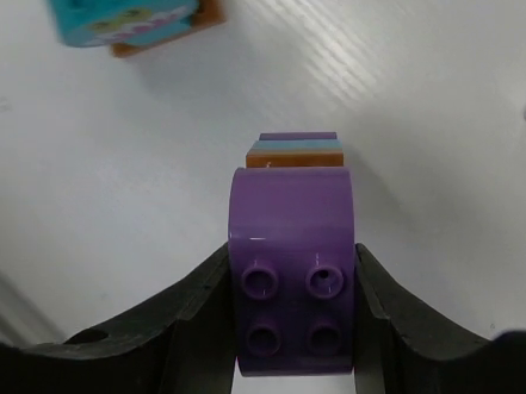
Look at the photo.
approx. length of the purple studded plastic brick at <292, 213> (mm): 55
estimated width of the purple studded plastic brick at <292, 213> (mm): 30
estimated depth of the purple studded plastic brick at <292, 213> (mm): 117
